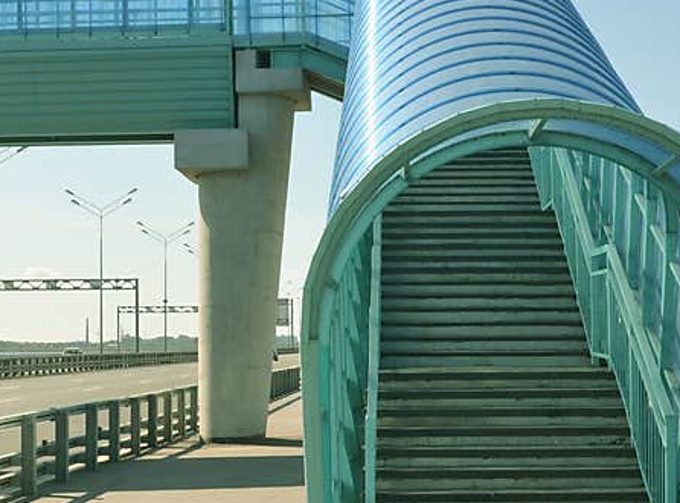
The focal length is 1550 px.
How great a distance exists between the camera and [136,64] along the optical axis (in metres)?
26.1

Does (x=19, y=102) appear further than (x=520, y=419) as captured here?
Yes

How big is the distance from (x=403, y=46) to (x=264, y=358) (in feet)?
40.0

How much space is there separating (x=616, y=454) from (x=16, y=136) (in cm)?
1564

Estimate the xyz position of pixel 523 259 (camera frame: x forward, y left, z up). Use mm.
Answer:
(18165, -2125, -102)

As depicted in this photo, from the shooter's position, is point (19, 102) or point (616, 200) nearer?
point (616, 200)

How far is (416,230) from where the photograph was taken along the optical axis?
18.8 metres

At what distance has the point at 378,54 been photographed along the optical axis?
51.1ft

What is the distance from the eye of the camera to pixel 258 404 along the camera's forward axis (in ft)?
87.5

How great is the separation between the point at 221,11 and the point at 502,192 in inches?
342

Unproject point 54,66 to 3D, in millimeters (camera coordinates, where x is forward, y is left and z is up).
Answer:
(25941, 4807, 3121)

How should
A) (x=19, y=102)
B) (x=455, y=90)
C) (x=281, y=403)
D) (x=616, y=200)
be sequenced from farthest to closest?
(x=281, y=403) → (x=19, y=102) → (x=616, y=200) → (x=455, y=90)

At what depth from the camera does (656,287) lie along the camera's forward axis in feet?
43.3

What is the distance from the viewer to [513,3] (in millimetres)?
16005

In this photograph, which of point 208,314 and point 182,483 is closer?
point 182,483

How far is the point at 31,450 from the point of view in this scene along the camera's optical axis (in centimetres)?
1750

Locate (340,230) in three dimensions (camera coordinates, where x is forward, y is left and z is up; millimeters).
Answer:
(10168, -4, 134)

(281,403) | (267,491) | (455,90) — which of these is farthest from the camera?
(281,403)

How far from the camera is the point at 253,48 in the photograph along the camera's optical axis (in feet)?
87.1

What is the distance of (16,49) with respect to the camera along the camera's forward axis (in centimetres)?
2596

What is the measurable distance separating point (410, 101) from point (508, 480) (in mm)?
3192

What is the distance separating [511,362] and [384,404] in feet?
7.12

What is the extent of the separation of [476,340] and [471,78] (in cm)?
437
